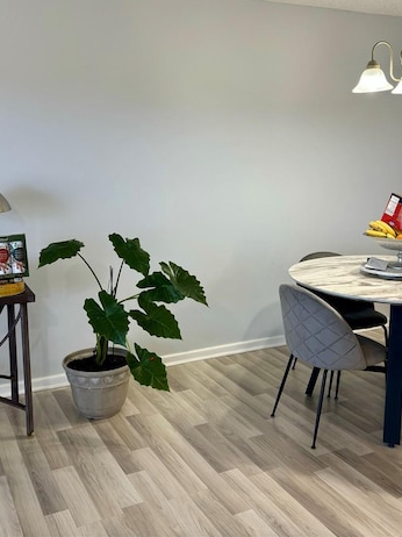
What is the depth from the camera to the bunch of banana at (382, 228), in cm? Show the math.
Edges: (364, 232), (396, 235)
Actual size parallel to the image plane ≈ 15.8 cm
Apparent size = √((396 - 364)² + (235 - 232)²) = 32 px
Focal length ≈ 550 px
Distance = focal length × actual size / apparent size = 550 × 15.8 / 32 = 271.6 cm
